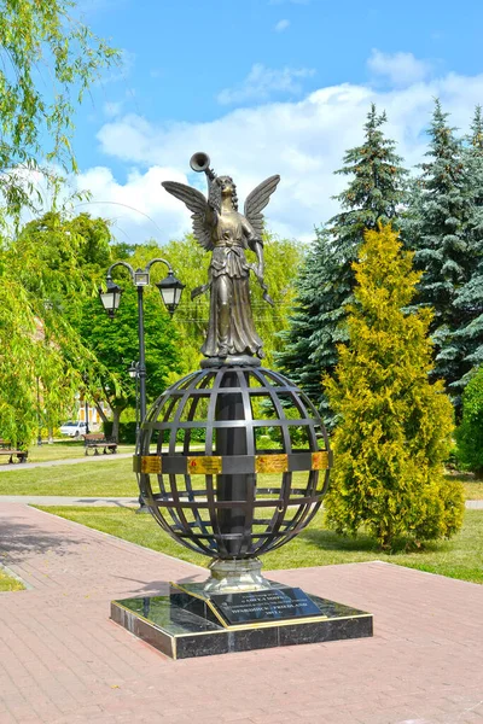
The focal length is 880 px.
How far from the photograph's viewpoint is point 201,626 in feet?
23.4

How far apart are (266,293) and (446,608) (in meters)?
3.52

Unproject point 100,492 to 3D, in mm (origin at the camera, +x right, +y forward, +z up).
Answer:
(-3494, 21969, -3254)

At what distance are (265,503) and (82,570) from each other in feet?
15.7

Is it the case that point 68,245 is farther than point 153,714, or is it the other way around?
point 68,245

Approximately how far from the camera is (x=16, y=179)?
36.6 ft

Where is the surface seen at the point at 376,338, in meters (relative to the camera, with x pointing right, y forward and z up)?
(1.80, 11.83, 0.31)

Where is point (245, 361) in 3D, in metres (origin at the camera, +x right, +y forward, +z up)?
(0.04, 7.91, 0.01)

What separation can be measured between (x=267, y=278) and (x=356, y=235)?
1311 centimetres

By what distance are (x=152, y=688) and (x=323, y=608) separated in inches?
80.8

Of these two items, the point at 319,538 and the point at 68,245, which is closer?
the point at 68,245

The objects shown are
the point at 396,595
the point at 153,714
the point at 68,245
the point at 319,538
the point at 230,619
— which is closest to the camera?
the point at 153,714

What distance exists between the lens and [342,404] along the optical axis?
470 inches

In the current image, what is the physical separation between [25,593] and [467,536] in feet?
23.6

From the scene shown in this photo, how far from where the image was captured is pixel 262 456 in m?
7.20

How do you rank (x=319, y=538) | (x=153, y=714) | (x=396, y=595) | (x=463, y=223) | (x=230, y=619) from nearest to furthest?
(x=153, y=714), (x=230, y=619), (x=396, y=595), (x=319, y=538), (x=463, y=223)

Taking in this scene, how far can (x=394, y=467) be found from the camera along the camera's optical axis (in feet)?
37.8

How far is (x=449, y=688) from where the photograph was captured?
604cm

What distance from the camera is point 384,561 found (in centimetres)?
1150

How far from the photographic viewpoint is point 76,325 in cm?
4512

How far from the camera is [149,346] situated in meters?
46.2

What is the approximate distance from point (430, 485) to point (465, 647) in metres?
4.63
